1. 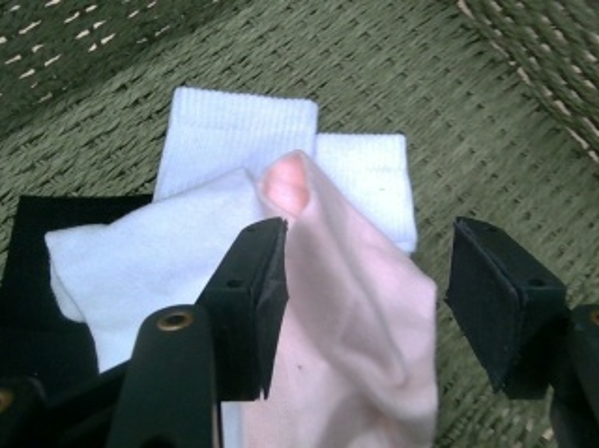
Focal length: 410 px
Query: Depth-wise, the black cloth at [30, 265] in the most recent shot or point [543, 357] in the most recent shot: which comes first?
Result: point [543, 357] in the most recent shot
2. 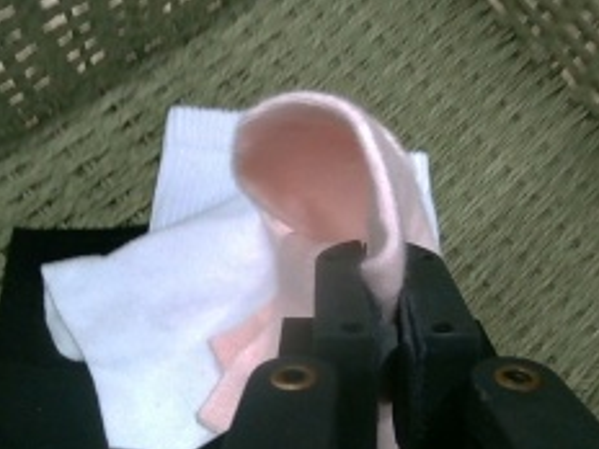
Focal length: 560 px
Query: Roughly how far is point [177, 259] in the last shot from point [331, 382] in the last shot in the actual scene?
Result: 14.8 centimetres
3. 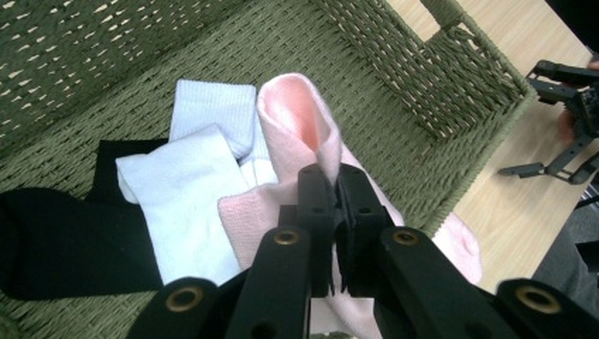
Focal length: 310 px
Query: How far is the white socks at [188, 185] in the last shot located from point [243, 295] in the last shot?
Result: 19.8 centimetres
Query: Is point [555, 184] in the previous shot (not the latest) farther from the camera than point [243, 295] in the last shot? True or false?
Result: true
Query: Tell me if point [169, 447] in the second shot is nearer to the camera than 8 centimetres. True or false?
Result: false
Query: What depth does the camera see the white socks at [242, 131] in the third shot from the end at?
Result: 19.5 centimetres
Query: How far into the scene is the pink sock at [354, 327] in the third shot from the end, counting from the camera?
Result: 14.2 centimetres
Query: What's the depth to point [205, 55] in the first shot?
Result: 21.3 centimetres
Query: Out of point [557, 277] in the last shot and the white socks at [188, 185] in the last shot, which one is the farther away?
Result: point [557, 277] in the last shot
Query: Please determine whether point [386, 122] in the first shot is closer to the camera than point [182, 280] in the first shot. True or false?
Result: false
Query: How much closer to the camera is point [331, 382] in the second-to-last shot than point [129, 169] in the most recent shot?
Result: 16.0 centimetres
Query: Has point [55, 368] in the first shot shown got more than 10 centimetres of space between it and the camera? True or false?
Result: true
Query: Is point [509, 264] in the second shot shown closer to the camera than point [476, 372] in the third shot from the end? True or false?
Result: false
